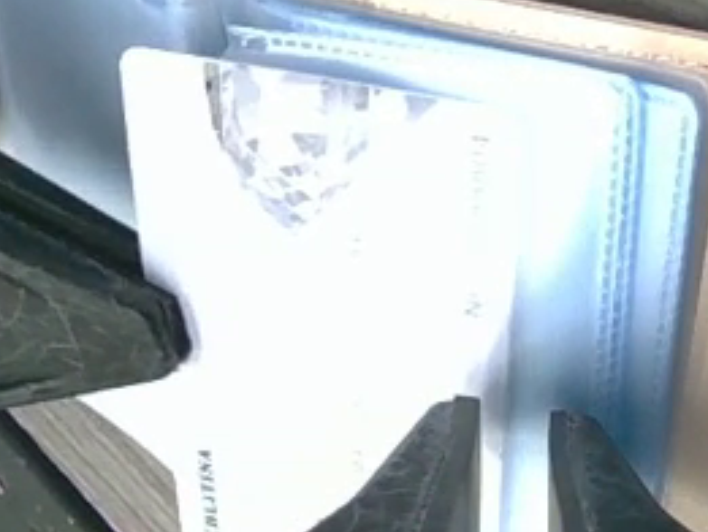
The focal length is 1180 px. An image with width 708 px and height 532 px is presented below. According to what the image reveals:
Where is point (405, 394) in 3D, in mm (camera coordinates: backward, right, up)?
(-163, 8, -18)

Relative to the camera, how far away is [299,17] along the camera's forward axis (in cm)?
16.0

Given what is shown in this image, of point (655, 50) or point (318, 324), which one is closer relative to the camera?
point (655, 50)

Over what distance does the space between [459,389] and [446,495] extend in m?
0.047

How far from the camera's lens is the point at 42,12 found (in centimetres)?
19.7

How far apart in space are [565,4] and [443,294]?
0.132 ft

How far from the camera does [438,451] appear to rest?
123mm

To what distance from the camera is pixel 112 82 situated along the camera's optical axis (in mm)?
184

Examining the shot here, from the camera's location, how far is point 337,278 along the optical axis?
0.160 meters

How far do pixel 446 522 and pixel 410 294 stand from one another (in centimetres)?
5.4

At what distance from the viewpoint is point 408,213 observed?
0.152m

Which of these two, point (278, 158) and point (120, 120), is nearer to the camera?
point (278, 158)

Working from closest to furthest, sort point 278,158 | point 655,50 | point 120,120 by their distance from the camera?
point 655,50 < point 278,158 < point 120,120

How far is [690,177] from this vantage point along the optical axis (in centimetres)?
12.7

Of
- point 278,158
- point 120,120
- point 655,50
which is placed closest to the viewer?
point 655,50

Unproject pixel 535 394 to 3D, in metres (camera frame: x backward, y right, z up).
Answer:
(-0.150, 0.024, -0.017)

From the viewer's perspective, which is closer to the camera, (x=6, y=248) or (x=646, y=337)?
(x=646, y=337)

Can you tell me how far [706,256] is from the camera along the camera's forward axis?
0.131 m

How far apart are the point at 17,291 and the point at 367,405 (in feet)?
0.162

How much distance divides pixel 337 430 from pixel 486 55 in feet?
0.199

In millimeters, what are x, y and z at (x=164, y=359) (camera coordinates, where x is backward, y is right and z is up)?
(-170, -26, -13)

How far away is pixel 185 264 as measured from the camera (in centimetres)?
16.8
